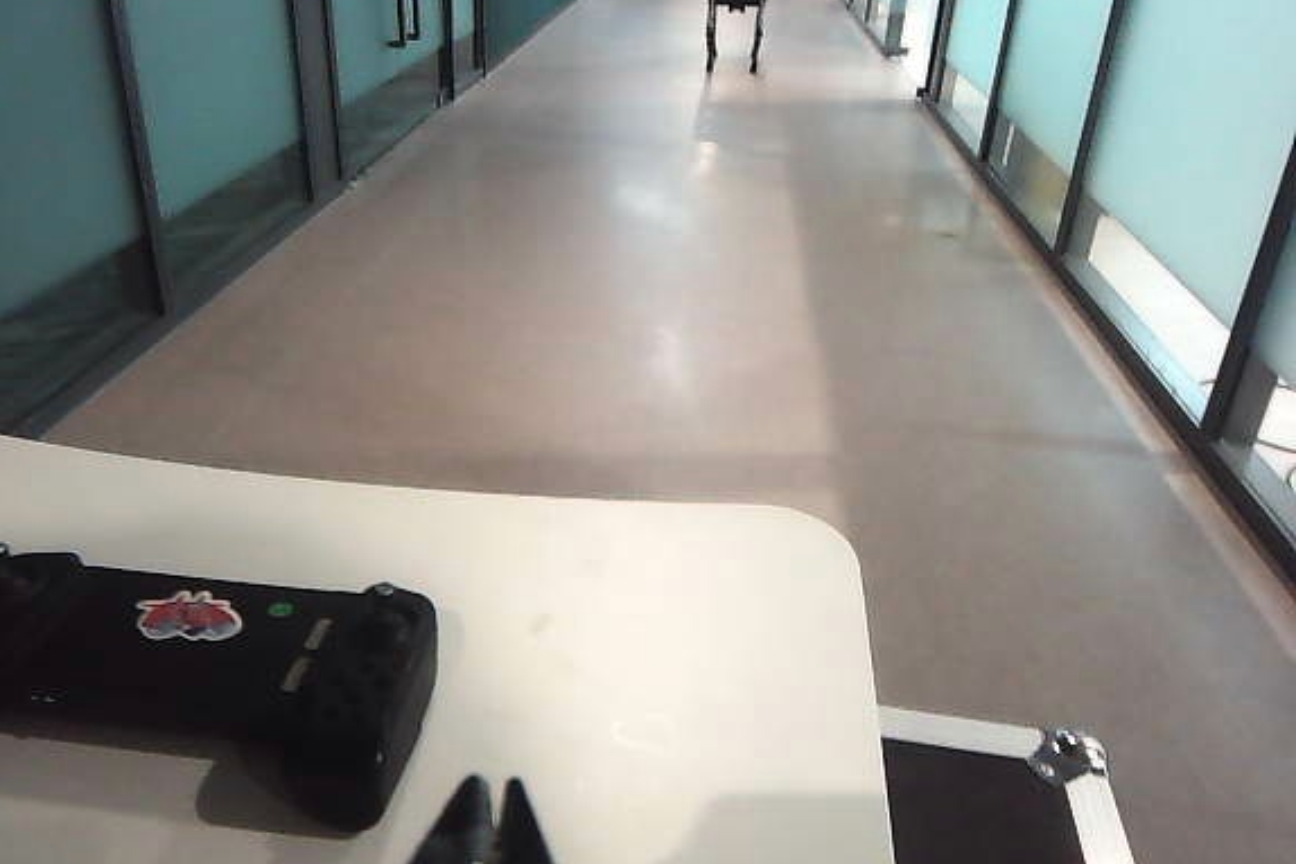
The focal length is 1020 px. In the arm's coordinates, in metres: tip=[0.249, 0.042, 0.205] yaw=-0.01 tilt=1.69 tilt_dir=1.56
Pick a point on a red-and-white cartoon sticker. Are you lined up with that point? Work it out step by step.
Red-and-white cartoon sticker: pixel (195, 616)
Spot straight below the gripper: below the picture
Offset right in the picture: about -0.166 m
Offset up in the picture: about 0.301 m
Picture right, in the arm's axes = (cos(yaw), sin(yaw)) = (cos(-0.01), sin(-0.01)) = (1.000, -0.010)
Picture up, in the arm's axes = (-sin(yaw), cos(yaw)) = (0.010, 1.000)
Move = offset right * picture right + offset up * picture up = -0.166 * (1.000, -0.010) + 0.301 * (0.010, 1.000) = (-0.163, 0.303) m
Goal = tip + move = (0.249, 0.042) + (-0.163, 0.303) = (0.086, 0.345) m
Distance to move = sqrt((-0.163)^2 + 0.303^2) = 0.344 m
Lined up (within 0.02 m)? 0.344 >= 0.02, so no
